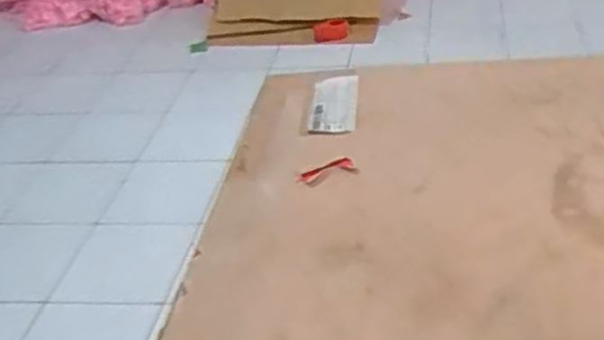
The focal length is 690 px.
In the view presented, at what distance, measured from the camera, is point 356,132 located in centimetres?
56.3

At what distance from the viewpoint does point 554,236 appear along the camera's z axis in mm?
416

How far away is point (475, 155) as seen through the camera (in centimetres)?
49.7

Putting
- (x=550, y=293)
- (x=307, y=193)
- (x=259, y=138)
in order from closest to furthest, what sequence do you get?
(x=550, y=293) < (x=307, y=193) < (x=259, y=138)

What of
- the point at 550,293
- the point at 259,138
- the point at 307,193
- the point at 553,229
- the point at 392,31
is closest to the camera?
the point at 550,293

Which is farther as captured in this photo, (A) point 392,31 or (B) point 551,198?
(A) point 392,31

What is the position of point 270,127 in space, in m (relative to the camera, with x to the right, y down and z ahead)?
(-0.025, -0.036, 0.588)

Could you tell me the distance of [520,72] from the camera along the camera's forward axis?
0.600 meters

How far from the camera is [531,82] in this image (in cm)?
57.7

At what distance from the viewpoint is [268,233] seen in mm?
469

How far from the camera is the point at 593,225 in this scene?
0.422 meters

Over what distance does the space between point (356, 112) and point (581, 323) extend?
0.278 meters

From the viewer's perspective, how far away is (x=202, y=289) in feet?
1.449

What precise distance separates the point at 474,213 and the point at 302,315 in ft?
0.449

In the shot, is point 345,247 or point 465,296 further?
point 345,247

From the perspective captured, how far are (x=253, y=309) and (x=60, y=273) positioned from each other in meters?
1.638

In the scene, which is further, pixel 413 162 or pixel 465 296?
pixel 413 162

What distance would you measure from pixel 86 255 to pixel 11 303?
0.214 m

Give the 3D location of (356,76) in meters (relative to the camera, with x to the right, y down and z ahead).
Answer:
(0.051, -0.087, 0.640)

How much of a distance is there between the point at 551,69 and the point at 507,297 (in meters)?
0.289

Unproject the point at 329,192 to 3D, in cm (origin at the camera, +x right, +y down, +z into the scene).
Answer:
(2.0, 1.7, 49.7)

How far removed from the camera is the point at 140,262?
1944 mm

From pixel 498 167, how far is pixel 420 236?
8.7 cm
